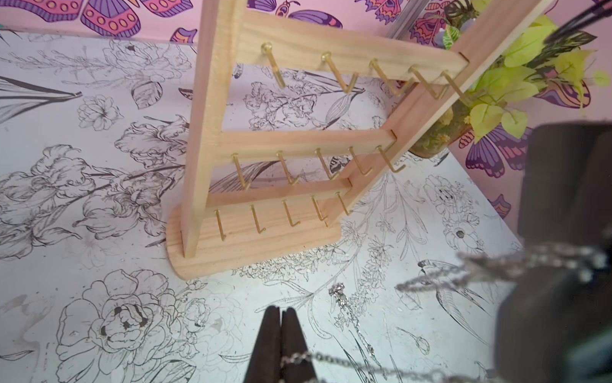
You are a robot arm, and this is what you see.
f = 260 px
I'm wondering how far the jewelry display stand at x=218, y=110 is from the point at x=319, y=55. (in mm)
roughly 67 millimetres
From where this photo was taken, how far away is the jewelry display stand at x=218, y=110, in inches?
roughly 5.7 inches
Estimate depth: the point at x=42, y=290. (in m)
roughly 0.234 metres
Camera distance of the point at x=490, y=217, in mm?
roughly 620 millimetres
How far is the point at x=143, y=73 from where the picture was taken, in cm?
roughly 40.4 centimetres
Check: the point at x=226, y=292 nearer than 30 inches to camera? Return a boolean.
true
